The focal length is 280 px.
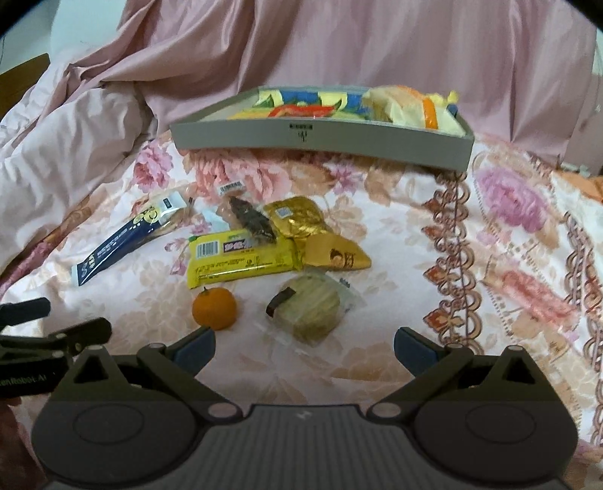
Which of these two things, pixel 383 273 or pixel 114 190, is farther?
pixel 114 190

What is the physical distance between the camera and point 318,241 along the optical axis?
0.24 meters

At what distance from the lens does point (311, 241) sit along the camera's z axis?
236 millimetres

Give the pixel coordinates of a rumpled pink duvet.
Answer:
[60, 150]

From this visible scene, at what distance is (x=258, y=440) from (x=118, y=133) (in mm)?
543

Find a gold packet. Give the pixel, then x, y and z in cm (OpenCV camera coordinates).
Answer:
(301, 218), at (-0.3, -4.0, 26.1)

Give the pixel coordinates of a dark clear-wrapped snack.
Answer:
[250, 218]

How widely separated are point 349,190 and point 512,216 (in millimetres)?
183

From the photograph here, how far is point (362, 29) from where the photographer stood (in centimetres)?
40.2

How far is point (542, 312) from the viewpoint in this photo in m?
0.17

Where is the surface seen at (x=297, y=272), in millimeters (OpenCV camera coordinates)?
(-7, 10, 248)

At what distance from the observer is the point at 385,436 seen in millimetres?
46

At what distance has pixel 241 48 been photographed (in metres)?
0.42

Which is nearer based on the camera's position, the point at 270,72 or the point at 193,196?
the point at 193,196

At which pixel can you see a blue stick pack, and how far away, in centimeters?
(120, 241), 27.2 centimeters

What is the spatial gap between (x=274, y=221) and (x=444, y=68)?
503 mm

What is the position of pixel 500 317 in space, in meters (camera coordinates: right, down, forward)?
(0.162, 0.047, 0.186)

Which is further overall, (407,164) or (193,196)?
(193,196)

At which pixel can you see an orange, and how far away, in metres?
(215, 309), 0.201 metres

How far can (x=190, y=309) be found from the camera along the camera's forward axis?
226 millimetres

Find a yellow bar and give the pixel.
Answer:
[241,260]

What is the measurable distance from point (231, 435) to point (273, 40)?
0.66 meters

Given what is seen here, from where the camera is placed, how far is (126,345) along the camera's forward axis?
0.651 feet
